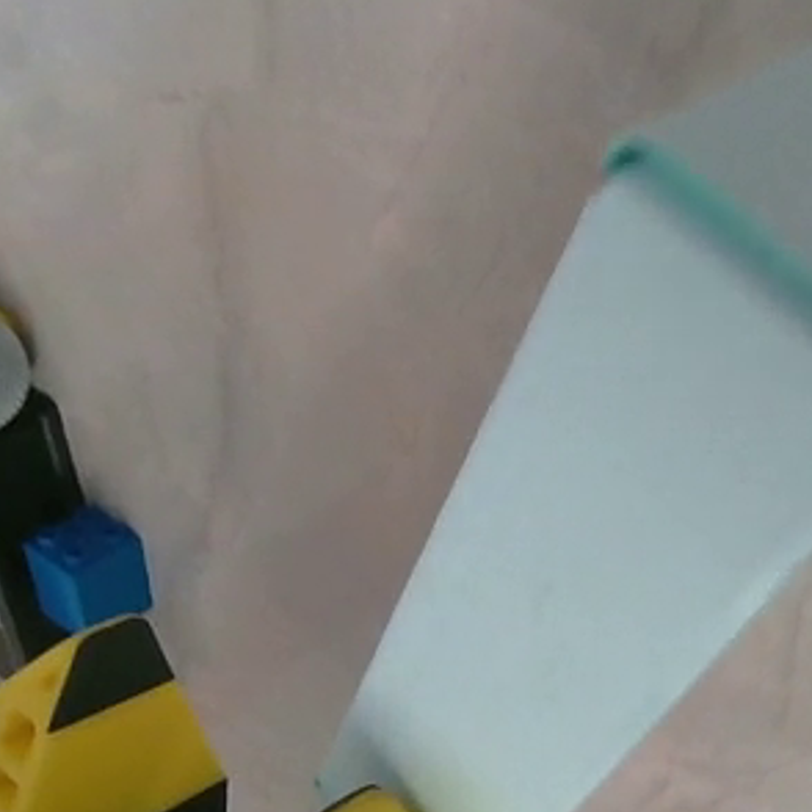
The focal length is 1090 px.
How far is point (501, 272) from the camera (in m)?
0.258
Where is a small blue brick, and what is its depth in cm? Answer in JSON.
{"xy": [89, 559], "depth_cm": 41.9}
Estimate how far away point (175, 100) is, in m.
0.297
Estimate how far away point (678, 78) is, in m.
0.208
